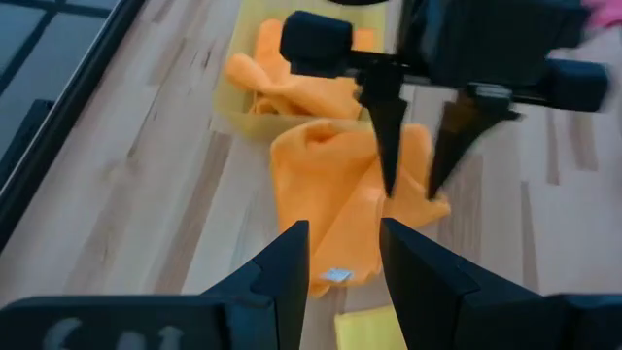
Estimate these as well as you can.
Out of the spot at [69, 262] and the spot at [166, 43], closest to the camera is the spot at [69, 262].
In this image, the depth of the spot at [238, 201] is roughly 0.373 m.
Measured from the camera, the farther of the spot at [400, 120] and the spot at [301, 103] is the spot at [301, 103].
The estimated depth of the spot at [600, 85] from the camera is 0.173 m.
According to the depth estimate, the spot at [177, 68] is 0.455 m from the camera.
